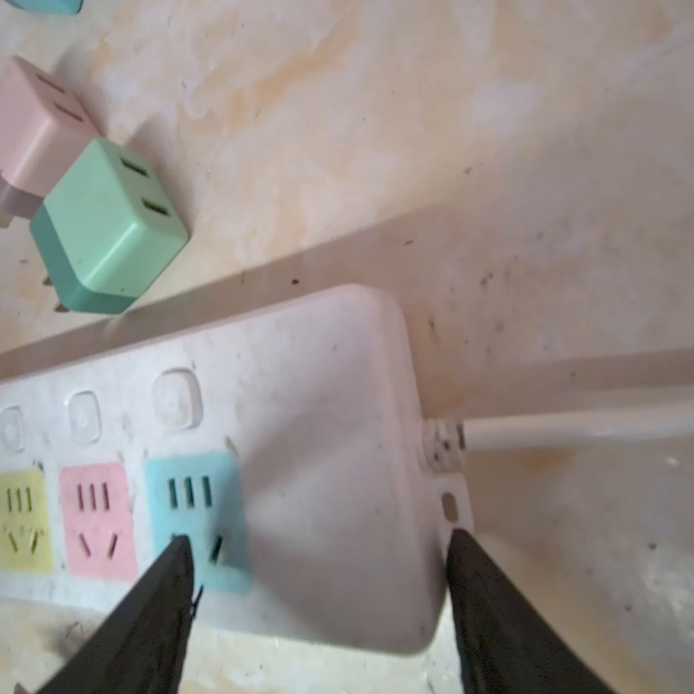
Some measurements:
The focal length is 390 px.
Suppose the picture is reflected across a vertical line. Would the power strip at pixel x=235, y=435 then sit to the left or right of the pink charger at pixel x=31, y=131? left
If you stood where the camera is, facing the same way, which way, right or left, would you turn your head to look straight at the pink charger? left
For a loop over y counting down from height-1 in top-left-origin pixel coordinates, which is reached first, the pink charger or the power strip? the power strip
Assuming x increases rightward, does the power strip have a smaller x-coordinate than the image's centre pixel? yes
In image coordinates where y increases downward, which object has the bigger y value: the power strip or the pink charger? the power strip
